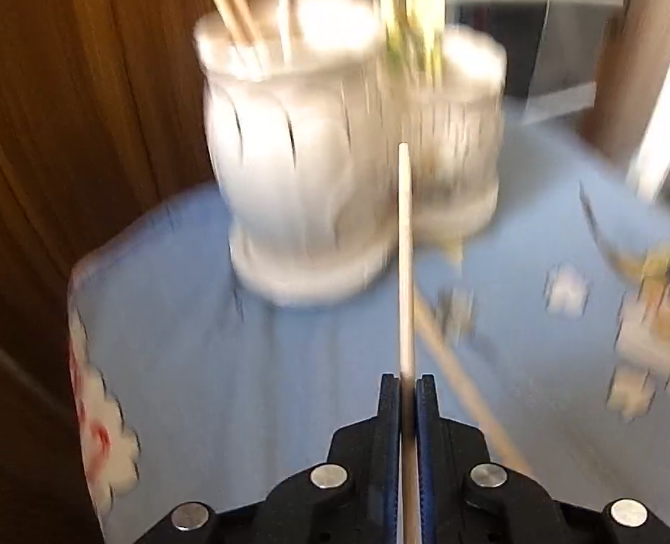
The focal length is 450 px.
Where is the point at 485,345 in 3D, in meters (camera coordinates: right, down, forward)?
(0.084, 0.042, 0.238)

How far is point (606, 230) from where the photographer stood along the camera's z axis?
295 millimetres

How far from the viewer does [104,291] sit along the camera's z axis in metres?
0.27

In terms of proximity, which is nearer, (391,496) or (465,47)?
(391,496)

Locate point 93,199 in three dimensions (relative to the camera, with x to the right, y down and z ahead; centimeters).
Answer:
(-25.2, -7.4, 40.7)

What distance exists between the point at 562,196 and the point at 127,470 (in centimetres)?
35.9

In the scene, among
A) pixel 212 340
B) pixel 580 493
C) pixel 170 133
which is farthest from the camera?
pixel 170 133

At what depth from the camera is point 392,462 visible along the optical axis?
3.21 inches

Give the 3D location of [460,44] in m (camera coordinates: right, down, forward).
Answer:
(0.075, -0.147, 0.250)

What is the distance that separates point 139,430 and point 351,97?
0.648ft

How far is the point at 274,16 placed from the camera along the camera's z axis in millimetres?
202

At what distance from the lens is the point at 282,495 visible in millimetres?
73

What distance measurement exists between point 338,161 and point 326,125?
18mm

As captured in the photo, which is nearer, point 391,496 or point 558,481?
point 391,496

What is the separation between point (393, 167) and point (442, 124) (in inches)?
1.41

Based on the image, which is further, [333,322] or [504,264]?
[504,264]

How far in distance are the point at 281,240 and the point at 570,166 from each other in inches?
10.90

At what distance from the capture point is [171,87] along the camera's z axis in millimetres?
381

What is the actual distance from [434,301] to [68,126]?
35.8 cm

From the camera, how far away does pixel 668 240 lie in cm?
28.3

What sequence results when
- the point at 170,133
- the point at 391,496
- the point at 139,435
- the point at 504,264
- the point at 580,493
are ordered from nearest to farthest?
the point at 391,496
the point at 580,493
the point at 139,435
the point at 504,264
the point at 170,133

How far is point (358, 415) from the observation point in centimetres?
21.7

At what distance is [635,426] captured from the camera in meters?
0.19
